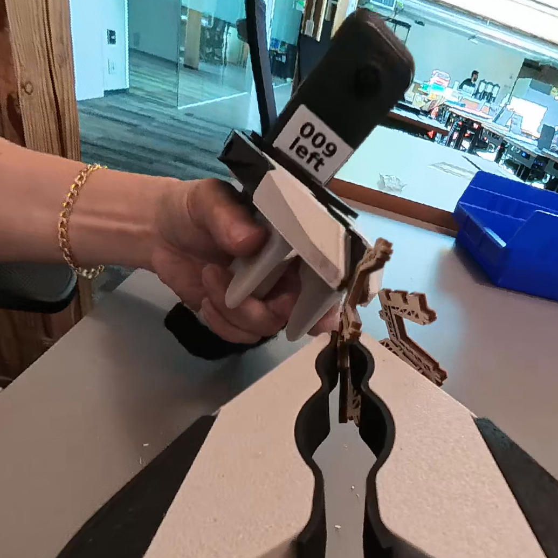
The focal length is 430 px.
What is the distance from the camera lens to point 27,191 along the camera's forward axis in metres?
0.30

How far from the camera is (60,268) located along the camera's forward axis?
0.42m

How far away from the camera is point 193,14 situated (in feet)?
17.91

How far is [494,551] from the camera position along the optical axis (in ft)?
0.18

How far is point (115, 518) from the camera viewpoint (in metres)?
0.07

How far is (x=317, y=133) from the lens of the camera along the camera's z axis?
270 millimetres

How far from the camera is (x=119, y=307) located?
0.32 metres
